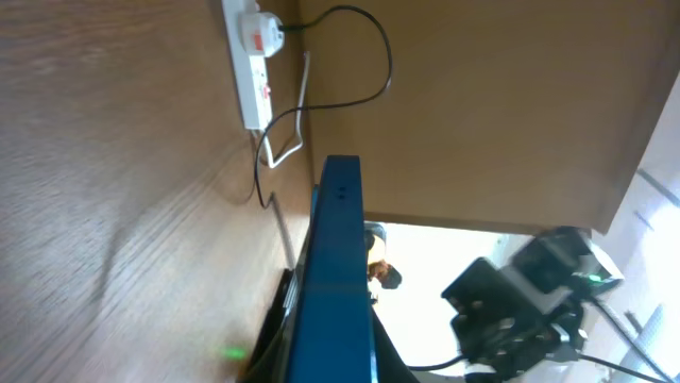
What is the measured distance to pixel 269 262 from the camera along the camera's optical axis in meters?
0.615

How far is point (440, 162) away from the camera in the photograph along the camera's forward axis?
922 millimetres

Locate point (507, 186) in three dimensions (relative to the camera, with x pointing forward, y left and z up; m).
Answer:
(0.926, -0.448, 0.015)

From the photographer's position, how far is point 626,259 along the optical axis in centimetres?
264.9

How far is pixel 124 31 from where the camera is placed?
0.863ft

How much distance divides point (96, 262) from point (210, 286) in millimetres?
176

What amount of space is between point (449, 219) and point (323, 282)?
0.989 meters

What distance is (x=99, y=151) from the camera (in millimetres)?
243

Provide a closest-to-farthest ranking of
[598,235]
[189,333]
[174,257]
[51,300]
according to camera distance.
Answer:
1. [51,300]
2. [174,257]
3. [189,333]
4. [598,235]

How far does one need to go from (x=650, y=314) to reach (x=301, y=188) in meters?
2.836

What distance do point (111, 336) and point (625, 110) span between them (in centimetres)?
101.4

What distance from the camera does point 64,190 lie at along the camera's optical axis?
0.712ft

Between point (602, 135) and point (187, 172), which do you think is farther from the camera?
point (602, 135)

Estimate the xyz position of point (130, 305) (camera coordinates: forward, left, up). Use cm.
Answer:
(27.7, 17.1, -9.2)

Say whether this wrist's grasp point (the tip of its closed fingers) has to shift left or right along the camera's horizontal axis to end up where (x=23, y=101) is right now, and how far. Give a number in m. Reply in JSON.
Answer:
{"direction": "left", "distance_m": 0.177}

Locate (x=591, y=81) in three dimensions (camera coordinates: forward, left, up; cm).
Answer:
(75.8, -55.6, 24.6)

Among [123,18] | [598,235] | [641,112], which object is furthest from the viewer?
[598,235]

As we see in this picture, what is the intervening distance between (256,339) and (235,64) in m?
0.427

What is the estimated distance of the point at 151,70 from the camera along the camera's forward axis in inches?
11.56

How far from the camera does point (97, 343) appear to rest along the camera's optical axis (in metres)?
0.245

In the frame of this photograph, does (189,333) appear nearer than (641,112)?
Yes

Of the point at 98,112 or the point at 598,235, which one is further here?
the point at 598,235

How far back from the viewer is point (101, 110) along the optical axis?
24.4 cm

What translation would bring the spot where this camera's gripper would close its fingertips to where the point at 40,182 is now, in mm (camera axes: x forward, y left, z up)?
(107, 177, 40)

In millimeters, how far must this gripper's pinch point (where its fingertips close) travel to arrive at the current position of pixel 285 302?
621

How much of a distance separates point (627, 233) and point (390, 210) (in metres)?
2.543

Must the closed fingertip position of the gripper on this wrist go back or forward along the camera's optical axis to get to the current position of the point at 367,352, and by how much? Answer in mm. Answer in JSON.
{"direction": "back", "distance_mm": 32}
